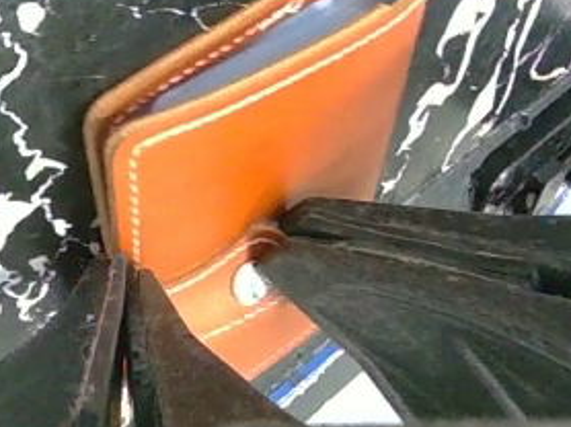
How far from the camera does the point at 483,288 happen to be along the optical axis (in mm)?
144

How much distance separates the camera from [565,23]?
0.289 m

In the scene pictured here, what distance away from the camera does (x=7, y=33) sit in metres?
0.105

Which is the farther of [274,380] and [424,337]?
[274,380]

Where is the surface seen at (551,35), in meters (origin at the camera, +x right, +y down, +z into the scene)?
(0.087, -0.060, 0.286)

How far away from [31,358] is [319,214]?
79 millimetres

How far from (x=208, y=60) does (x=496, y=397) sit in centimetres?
7.6

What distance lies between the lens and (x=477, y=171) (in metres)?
0.326

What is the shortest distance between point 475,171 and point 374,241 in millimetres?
178

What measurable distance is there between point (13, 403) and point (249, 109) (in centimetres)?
6.9

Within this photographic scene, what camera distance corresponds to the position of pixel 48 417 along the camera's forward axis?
7.5cm

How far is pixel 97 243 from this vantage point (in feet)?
0.509

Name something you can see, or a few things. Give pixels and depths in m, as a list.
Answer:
- credit cards (300, 42): 0.142 m
- card holder (280, 136): 0.146 m

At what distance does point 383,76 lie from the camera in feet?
0.523

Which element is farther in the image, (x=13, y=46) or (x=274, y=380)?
(x=274, y=380)

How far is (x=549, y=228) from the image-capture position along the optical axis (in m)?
0.150

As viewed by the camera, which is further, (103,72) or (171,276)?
(171,276)

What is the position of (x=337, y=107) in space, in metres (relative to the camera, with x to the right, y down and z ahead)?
(0.009, -0.020, 0.153)
